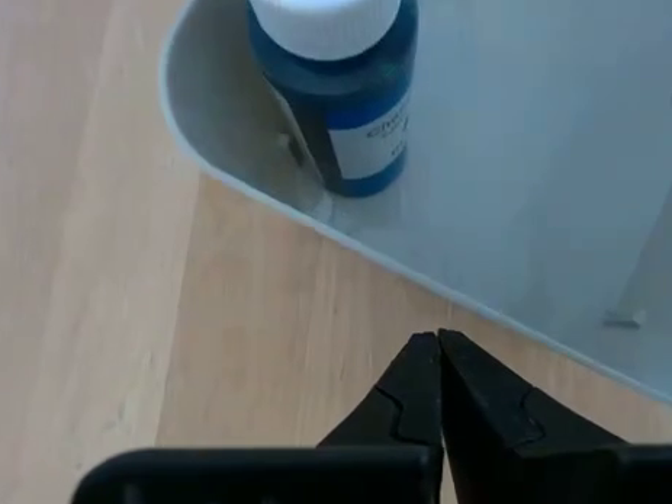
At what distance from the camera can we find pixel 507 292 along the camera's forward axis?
159 mm

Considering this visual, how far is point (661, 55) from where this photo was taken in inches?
6.41

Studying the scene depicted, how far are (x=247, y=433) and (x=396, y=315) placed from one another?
0.065 m

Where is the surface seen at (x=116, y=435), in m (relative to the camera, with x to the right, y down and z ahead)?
(-0.075, 0.064, 0.170)

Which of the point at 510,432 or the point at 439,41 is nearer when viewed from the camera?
the point at 510,432

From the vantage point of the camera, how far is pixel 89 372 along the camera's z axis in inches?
6.86

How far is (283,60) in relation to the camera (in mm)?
93

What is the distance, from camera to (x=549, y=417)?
6.2cm

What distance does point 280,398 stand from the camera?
16.4cm

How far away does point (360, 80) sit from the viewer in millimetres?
92

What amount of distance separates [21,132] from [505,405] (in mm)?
200

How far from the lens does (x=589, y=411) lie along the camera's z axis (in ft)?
0.495

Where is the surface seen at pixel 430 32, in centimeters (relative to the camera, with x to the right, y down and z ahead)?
(3.6, -8.2, 17.5)

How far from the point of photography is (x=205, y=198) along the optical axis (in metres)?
0.178

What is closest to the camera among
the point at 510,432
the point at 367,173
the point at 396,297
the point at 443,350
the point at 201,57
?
the point at 510,432

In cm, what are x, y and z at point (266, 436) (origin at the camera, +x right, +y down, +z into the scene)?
(-2.4, 6.3, 16.3)

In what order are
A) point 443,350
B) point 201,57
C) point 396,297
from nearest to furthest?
point 443,350 → point 201,57 → point 396,297

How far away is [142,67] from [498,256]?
0.151 m

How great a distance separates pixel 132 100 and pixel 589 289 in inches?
7.15

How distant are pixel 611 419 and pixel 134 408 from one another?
0.542 feet

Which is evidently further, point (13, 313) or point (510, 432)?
point (13, 313)

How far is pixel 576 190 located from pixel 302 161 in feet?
0.327

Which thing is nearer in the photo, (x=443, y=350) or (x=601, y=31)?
(x=443, y=350)
